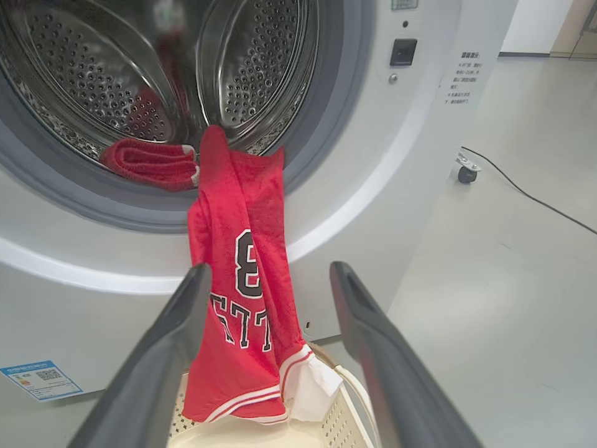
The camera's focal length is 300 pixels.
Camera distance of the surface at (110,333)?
12.2 inches
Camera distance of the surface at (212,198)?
10.1 inches
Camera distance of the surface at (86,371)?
13.6 inches
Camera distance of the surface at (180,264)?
11.5 inches
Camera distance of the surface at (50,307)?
10.0 inches
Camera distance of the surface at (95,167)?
9.7 inches
